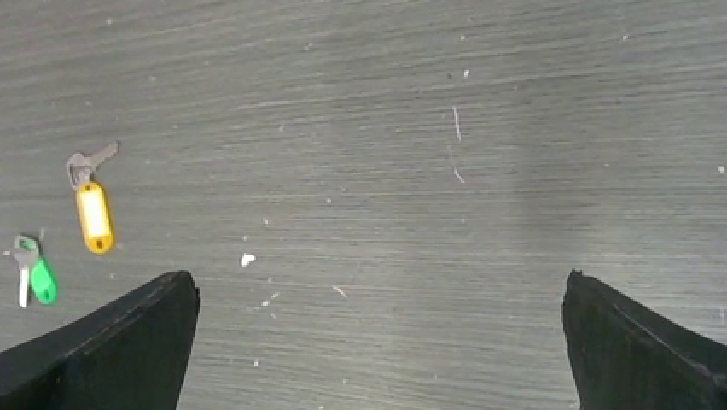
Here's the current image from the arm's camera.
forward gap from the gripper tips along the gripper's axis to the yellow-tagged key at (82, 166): 23.2 cm
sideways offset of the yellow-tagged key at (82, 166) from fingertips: 20.6 cm to the left
